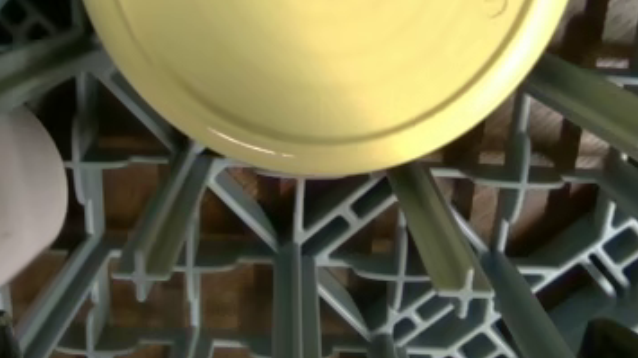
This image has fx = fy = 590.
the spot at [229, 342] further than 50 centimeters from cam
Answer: nope
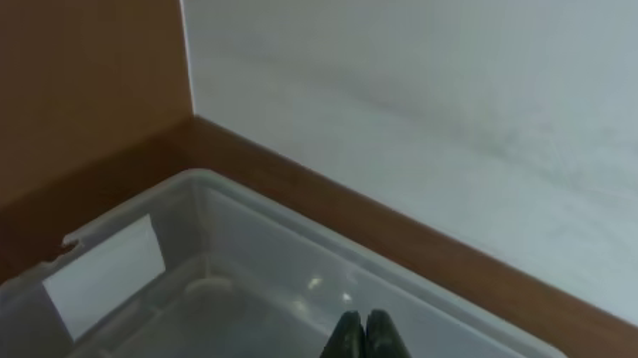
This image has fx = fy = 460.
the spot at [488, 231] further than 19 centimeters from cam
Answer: yep
